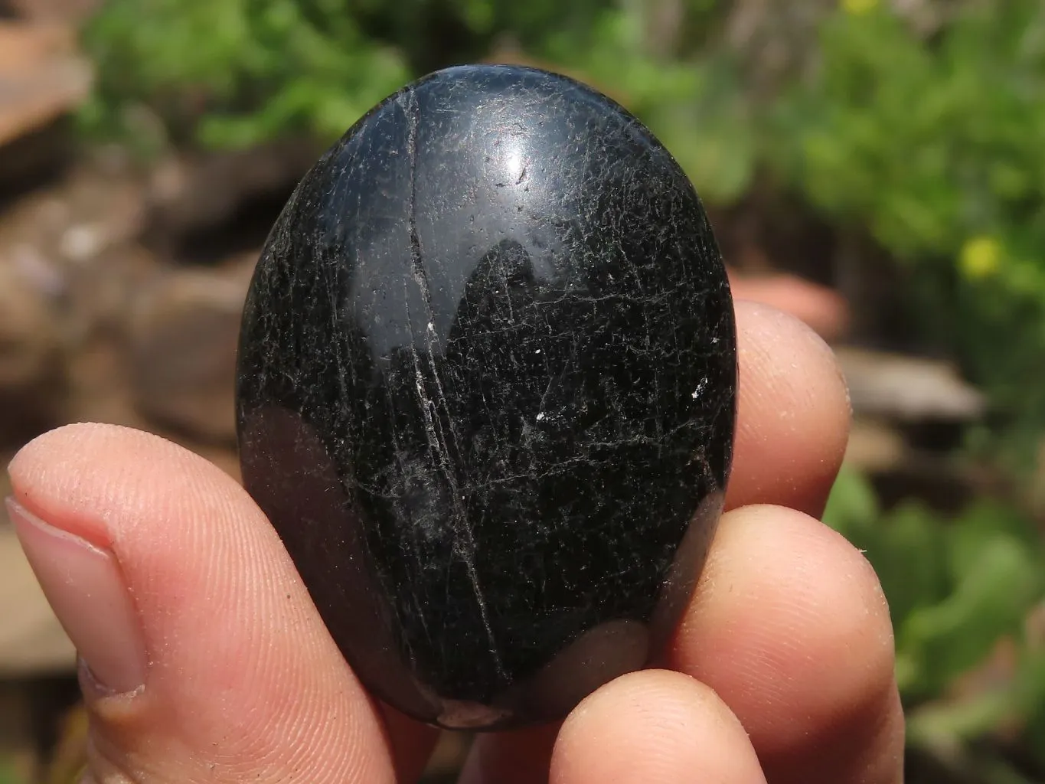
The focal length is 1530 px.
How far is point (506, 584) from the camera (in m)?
0.120
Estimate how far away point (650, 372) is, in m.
0.122
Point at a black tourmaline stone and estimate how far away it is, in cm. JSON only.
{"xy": [493, 395], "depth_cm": 11.9}
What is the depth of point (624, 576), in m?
0.122
